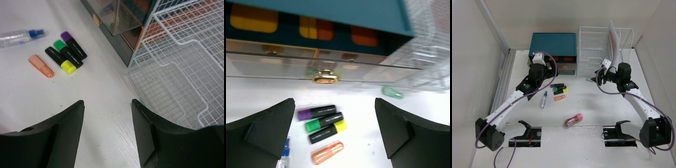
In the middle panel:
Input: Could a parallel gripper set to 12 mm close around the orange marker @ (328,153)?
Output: No
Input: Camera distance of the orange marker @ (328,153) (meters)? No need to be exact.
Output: 0.35 m
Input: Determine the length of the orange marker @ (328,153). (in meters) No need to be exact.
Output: 0.09 m
